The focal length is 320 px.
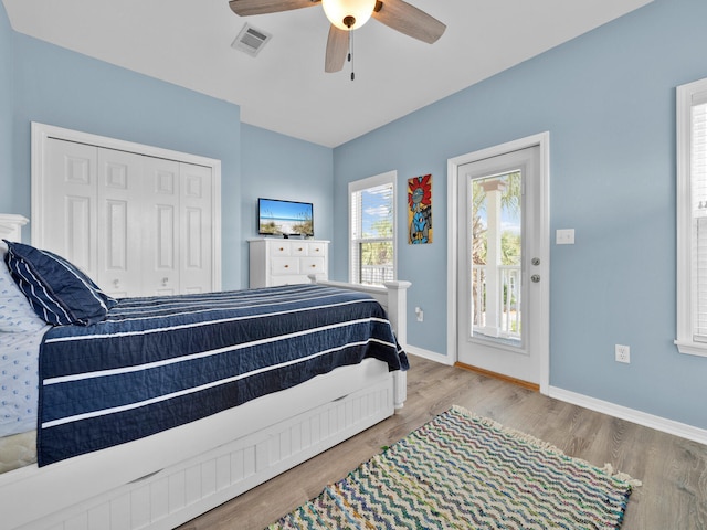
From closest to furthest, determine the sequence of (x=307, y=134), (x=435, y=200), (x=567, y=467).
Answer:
(x=567, y=467) → (x=435, y=200) → (x=307, y=134)

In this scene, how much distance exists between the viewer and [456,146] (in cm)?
321

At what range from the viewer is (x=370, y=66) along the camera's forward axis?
2775mm

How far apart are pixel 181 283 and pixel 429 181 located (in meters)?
2.75

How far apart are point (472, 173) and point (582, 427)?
2.23 metres

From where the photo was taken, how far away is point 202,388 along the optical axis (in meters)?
1.31

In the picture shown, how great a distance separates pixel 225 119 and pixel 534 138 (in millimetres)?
2993

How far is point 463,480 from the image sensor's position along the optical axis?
5.07ft

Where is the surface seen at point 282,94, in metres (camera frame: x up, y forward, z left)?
(1.73, 3.26, 0.72)

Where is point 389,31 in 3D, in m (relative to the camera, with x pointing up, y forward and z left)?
(1.70, 2.33, -0.26)

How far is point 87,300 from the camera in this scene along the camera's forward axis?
1.23m

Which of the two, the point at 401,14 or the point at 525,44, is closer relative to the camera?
the point at 401,14

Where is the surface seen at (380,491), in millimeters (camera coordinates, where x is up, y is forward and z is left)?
(-1042, 1475, -124)

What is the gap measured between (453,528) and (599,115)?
2.71 m

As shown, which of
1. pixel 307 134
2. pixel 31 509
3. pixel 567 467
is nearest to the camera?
pixel 31 509

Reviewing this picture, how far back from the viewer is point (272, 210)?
417cm

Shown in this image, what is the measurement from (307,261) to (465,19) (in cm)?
277

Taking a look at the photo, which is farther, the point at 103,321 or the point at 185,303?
the point at 185,303

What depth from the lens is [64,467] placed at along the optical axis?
103cm

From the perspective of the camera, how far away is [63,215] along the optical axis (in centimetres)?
256

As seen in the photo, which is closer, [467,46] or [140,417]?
[140,417]

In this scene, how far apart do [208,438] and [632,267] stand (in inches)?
106

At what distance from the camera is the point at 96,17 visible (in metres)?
2.24
